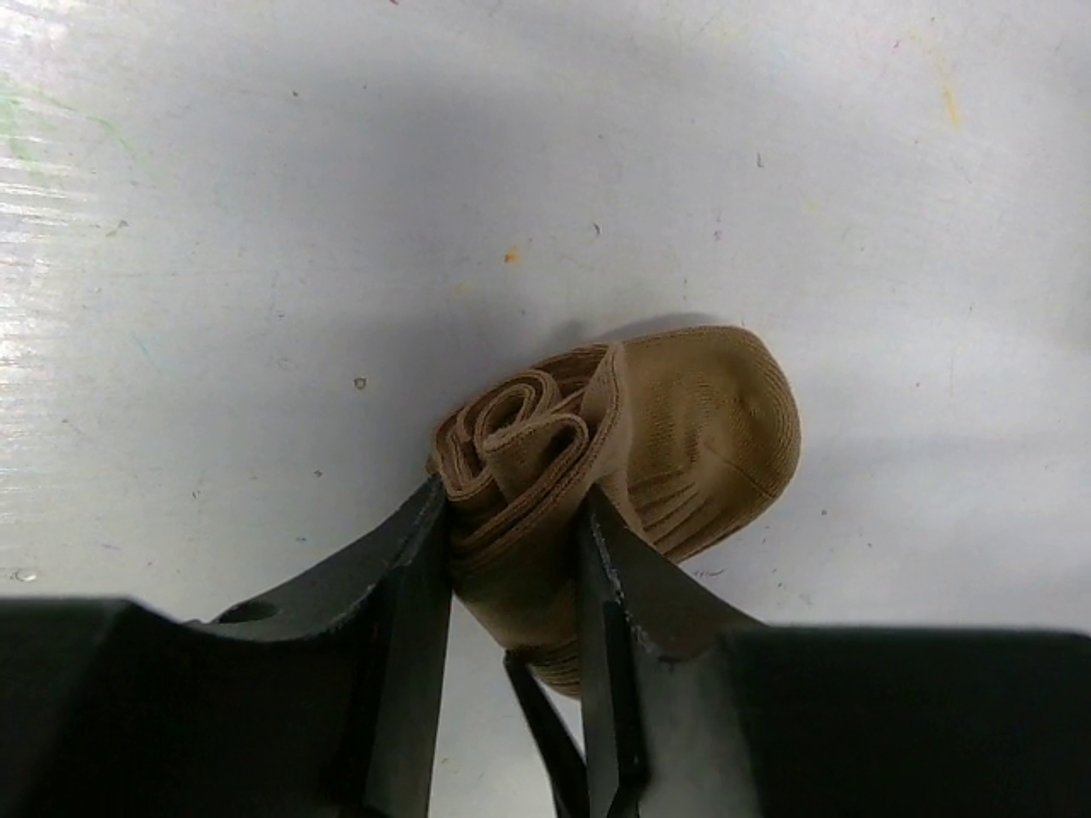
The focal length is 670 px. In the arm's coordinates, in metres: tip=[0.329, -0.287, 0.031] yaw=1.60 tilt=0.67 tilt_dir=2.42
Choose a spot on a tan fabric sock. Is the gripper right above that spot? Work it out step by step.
Tan fabric sock: at (679, 421)
Spot straight below the gripper: (516, 492)
Offset right in the image: about 0.049 m
Offset up in the image: about 0.005 m
Image right, in the arm's axes = (cos(yaw), sin(yaw)) = (cos(1.60), sin(1.60)) = (-0.029, 1.000)
Image up, in the arm's axes = (-sin(yaw), cos(yaw)) = (-1.000, -0.029)
Move = offset right * image right + offset up * image up = 0.049 * (-0.029, 1.000) + 0.005 * (-1.000, -0.029) = (-0.006, 0.049) m
Target = tip + move = (0.329, -0.287) + (-0.006, 0.049) = (0.323, -0.238) m
Length of the move = sqrt((-0.006)^2 + 0.049^2) = 0.049 m
Lined up (within 0.02 m)? 0.049 >= 0.02, so no
